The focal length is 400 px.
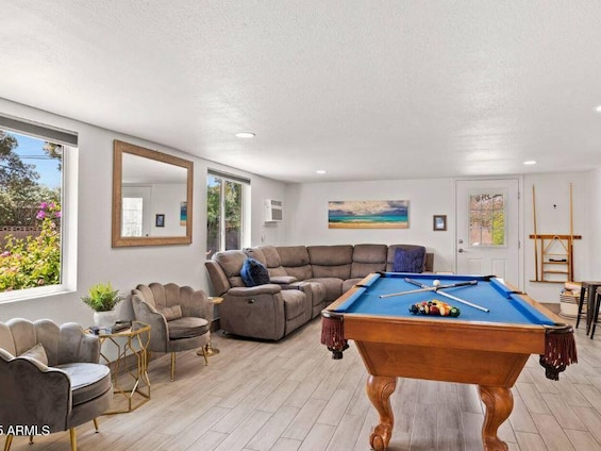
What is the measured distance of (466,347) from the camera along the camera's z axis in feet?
6.46

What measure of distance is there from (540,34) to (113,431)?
3231 millimetres

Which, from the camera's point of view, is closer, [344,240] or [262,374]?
[262,374]

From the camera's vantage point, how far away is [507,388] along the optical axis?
85.3 inches

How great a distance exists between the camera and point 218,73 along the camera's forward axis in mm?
2245

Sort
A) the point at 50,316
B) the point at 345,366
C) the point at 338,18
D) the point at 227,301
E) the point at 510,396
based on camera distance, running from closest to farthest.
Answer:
the point at 338,18 → the point at 510,396 → the point at 50,316 → the point at 345,366 → the point at 227,301

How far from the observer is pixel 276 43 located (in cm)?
186

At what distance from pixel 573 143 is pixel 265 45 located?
11.9ft

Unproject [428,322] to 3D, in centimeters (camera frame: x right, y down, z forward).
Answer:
(66, 51, 204)

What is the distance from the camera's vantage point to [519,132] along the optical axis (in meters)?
3.53

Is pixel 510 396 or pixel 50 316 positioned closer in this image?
pixel 510 396

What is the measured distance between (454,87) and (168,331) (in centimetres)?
292

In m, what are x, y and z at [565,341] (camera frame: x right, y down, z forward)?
(1.24, 0.54, 1.82)

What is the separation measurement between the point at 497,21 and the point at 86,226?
3.26 meters

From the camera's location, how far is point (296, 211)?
25.4ft

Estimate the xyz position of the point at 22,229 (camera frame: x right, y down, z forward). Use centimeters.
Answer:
(-209, 3, 304)

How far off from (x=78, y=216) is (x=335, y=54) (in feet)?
8.28

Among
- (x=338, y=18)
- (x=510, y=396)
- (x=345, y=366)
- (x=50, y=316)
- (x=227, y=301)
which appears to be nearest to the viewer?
(x=338, y=18)

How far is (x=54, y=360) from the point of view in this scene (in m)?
2.58

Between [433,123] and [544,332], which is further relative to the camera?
[433,123]

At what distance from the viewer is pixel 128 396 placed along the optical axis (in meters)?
3.00

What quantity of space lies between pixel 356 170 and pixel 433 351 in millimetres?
4056

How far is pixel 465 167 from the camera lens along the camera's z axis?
5603 mm
